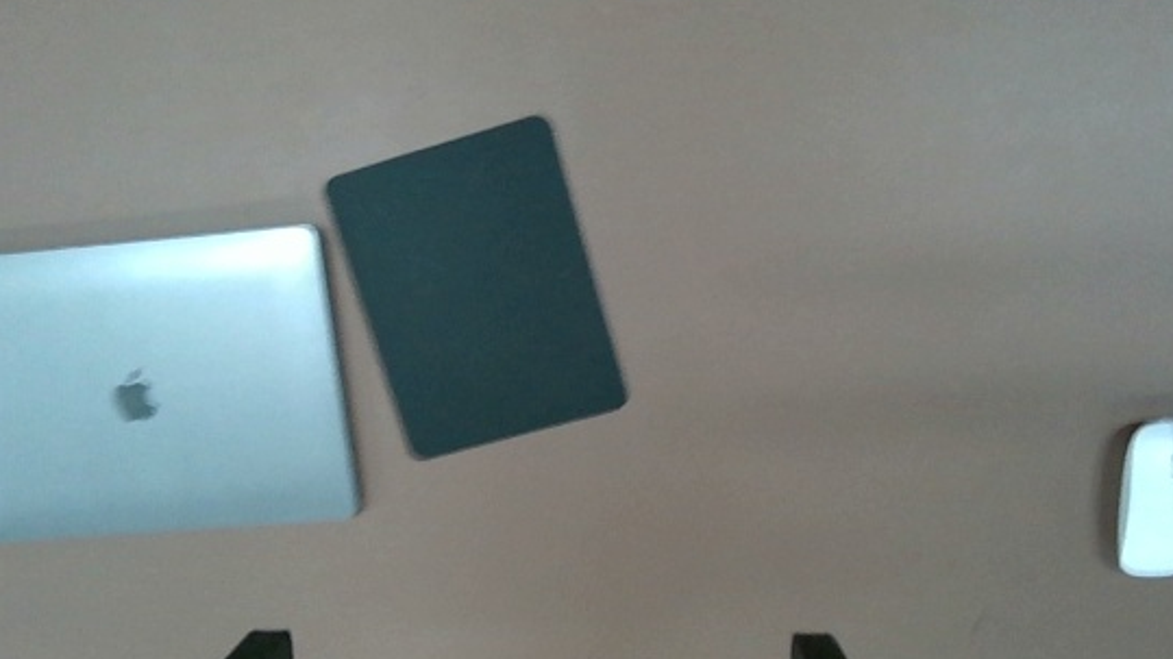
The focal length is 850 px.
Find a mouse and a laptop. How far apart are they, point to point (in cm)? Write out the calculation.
Mouse: pixel (1169, 459), depth ≈ 56.5 cm
Laptop: pixel (140, 383), depth ≈ 60.1 cm
Gap across the image ≈ 71.5 cm
Depth gap = 60.1 - 56.5 = 3.6 cm
Distance = √(gap across the image² + depth gap²) = √(71.5² + 3.6²) = 71.6 cm
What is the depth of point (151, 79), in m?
0.569
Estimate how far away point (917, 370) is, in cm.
58.3
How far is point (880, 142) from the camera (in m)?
0.556
